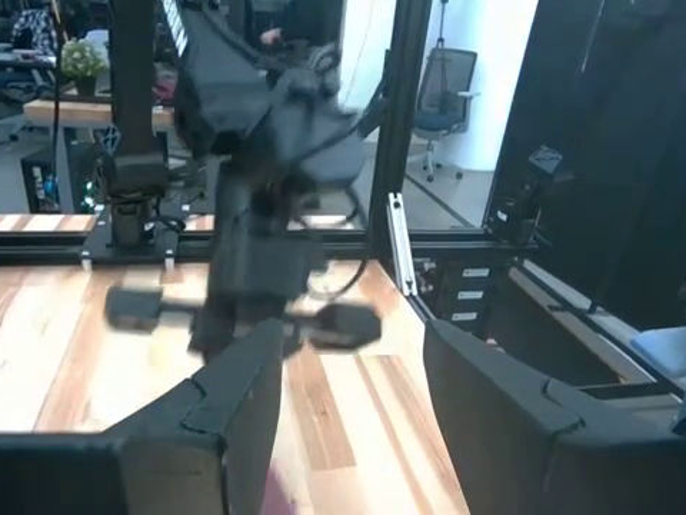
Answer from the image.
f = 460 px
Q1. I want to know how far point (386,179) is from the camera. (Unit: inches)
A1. 26.6 in, roughly.

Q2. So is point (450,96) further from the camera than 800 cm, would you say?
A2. no

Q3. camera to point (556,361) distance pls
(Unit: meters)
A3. Looks like 2.038 m.

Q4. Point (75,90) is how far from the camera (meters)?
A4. That's 1.882 m.

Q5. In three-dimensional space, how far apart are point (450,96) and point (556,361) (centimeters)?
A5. They're about 272.5 cm apart.

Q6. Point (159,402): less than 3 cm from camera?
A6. no

